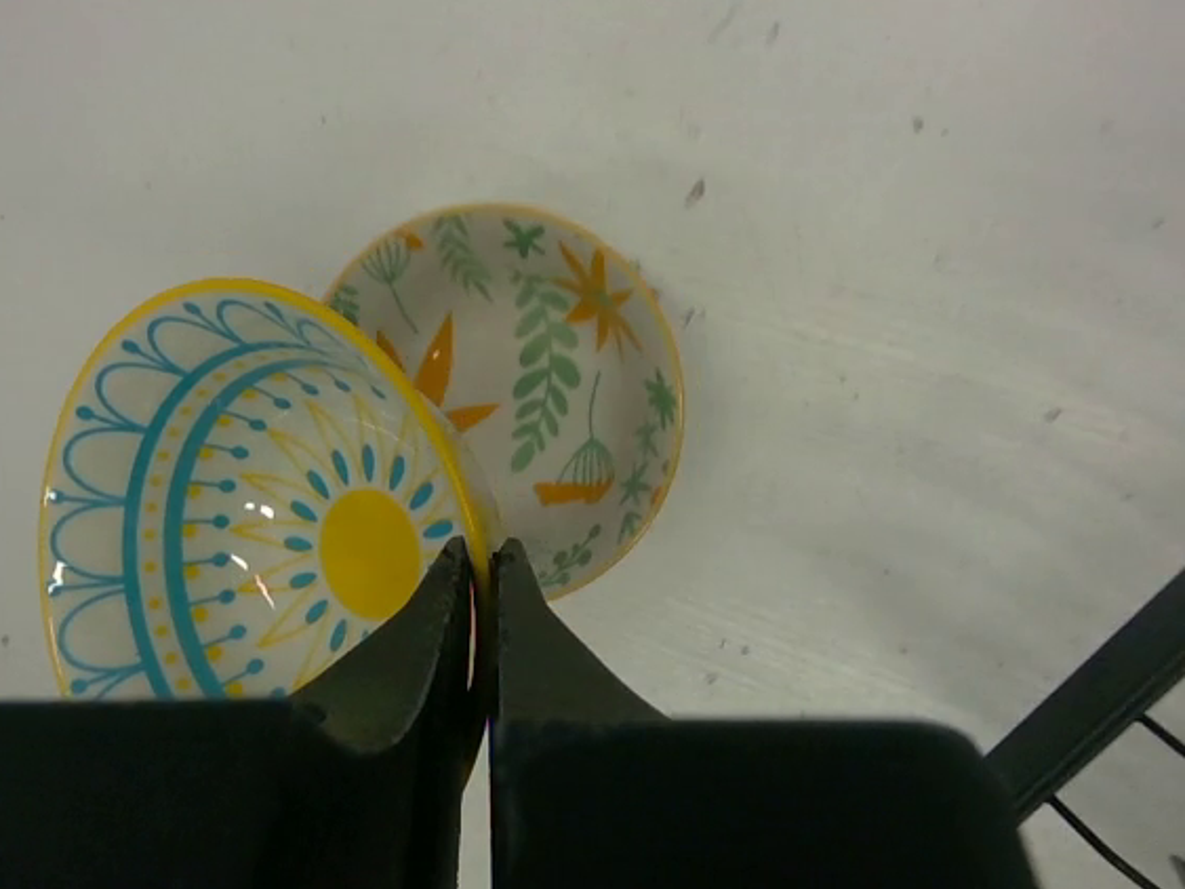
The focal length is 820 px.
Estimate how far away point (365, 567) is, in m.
0.204
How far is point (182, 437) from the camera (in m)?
0.196
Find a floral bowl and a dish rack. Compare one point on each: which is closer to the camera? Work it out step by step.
Floral bowl: at (518, 321), depth ≈ 28.1 cm
Dish rack: at (1108, 698), depth ≈ 15.1 cm
Comparison: 15.1 < 28.1
Closer: dish rack
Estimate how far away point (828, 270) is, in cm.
27.0
